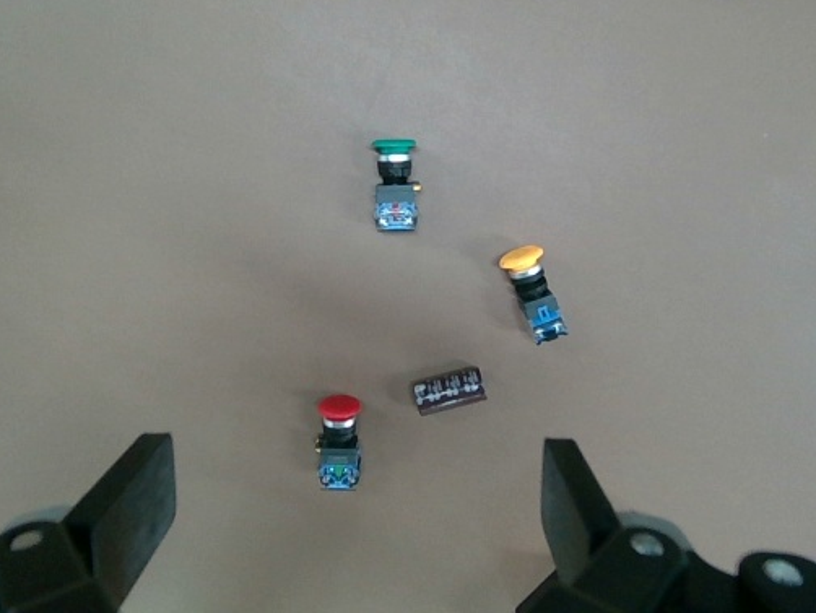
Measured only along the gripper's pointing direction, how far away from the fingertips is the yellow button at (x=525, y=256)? 36.8 centimetres.
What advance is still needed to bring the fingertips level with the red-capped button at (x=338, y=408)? 37.6 centimetres.
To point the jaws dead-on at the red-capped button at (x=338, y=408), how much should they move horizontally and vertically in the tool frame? 4.4 centimetres to the left; 14.6 centimetres down.
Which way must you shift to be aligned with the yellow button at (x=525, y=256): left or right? Right.
